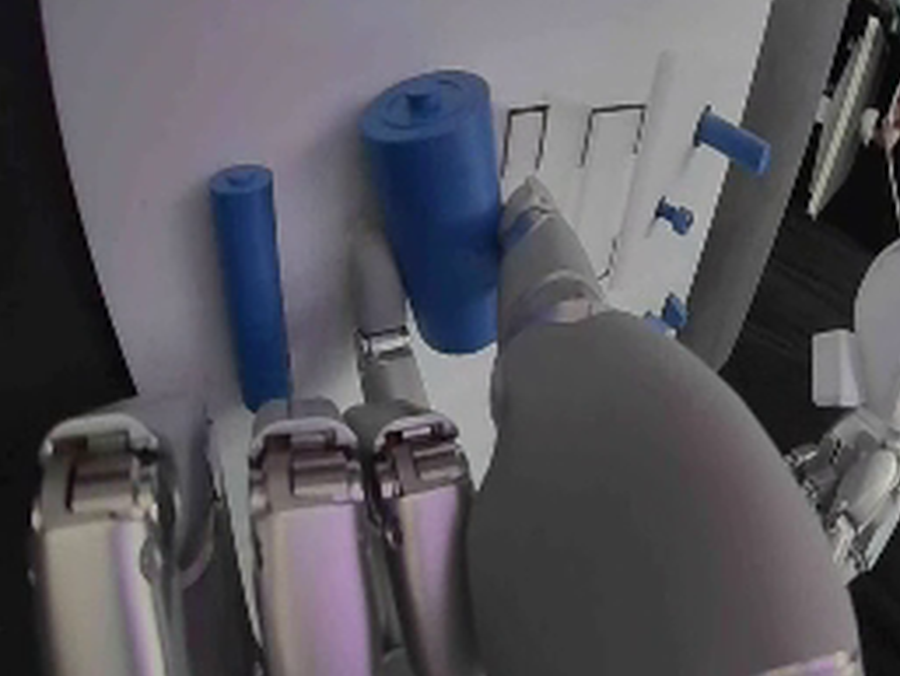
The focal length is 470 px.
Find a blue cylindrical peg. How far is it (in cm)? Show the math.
Pixel: (432, 208)
Opposite edges: (382, 227), (499, 203)
Apparent size = √((499 − 382)² + (227 − 203)²) = 119 px
Real size ≈ 3.1 cm
Depth = focal length × real size / apparent size = 470 × 3.1 / 119 = 12.2 cm
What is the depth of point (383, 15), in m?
0.106
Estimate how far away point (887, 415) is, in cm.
27.8
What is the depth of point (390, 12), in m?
0.107
